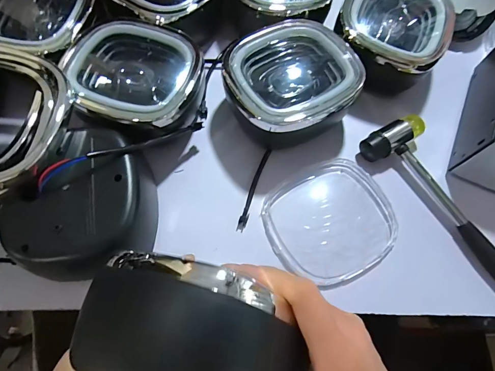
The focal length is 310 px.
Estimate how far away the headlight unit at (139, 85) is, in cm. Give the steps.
Endpoints: (58, 67), (203, 67)
Actual span: about 17.4 cm
Span in the image = 203 - 58 = 145 px
Distance from the camera = focal length * actual span / span in the image = 310 * 17.4 / 145 = 37.2 cm
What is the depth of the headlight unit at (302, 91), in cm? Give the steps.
Endpoints: (234, 114), (356, 53)
Actual span: about 16.8 cm
Span in the image = sqrt((356 - 234)^2 + (114 - 53)^2) = 136 px
Distance from the camera = focal length * actual span / span in the image = 310 * 16.8 / 136 = 38.3 cm
